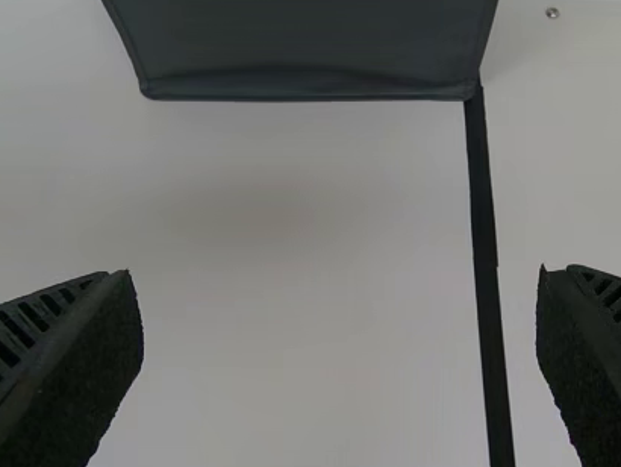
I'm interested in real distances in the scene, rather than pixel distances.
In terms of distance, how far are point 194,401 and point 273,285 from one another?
3.96 inches

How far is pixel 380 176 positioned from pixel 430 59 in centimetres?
10.5

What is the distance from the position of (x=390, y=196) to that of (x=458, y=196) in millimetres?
57

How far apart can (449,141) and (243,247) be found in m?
0.198

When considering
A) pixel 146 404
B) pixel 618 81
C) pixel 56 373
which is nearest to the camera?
pixel 56 373

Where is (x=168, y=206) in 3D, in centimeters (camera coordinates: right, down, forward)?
(-11.3, -2.1, 50.0)

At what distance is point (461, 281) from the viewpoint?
456 mm

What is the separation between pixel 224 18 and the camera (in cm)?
45.3

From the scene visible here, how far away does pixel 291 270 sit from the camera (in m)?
0.469

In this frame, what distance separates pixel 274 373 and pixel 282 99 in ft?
0.789

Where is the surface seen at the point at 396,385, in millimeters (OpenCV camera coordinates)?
(62, 110, 424)

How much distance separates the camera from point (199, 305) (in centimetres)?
46.1

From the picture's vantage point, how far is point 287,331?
448 mm

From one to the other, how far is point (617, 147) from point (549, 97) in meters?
0.076

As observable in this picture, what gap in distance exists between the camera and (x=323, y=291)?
0.460 m

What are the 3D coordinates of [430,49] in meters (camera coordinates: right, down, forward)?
(0.098, -0.149, 0.476)

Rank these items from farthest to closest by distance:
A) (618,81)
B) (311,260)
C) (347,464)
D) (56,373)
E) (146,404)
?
(618,81) > (311,260) > (146,404) > (347,464) > (56,373)

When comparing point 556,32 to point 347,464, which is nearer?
point 347,464

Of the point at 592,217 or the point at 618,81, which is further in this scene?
the point at 618,81

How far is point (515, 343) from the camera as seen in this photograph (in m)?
0.431

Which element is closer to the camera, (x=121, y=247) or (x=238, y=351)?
(x=238, y=351)

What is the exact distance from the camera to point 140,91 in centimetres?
55.2

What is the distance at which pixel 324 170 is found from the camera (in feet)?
1.661
